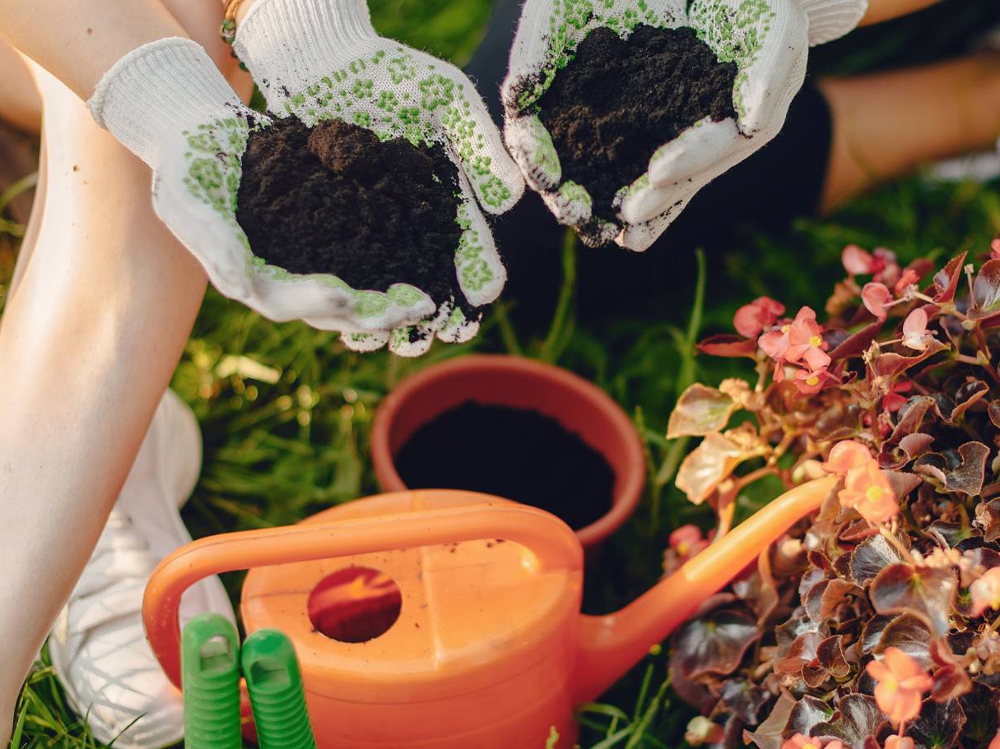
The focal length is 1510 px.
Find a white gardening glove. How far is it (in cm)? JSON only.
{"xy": [206, 185], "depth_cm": 67.8}
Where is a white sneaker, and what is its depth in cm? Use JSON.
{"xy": [120, 586], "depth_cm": 84.4}
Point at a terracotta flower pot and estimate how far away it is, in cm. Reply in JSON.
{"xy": [517, 394], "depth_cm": 100.0}
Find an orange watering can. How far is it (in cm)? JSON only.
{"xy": [448, 635], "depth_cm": 74.6}
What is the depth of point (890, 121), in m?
1.148
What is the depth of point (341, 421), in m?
1.043
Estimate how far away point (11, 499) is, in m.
0.722
